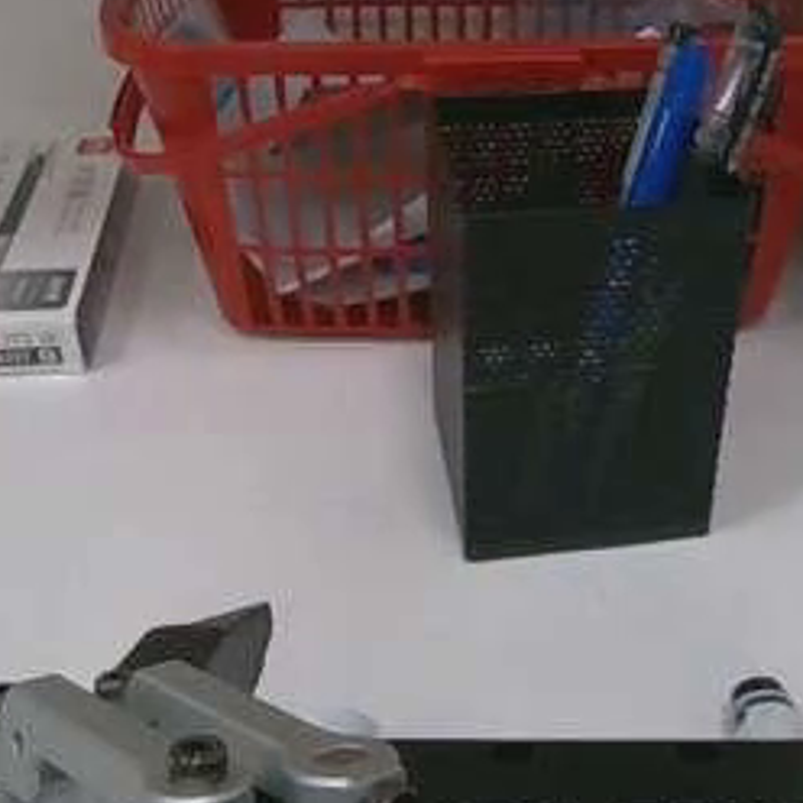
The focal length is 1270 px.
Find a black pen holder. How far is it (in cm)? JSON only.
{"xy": [581, 312], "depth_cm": 31.8}
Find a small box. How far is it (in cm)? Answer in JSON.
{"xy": [14, 296], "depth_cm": 42.6}
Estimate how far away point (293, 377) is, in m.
0.427
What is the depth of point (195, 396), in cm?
41.7
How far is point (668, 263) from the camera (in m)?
0.315
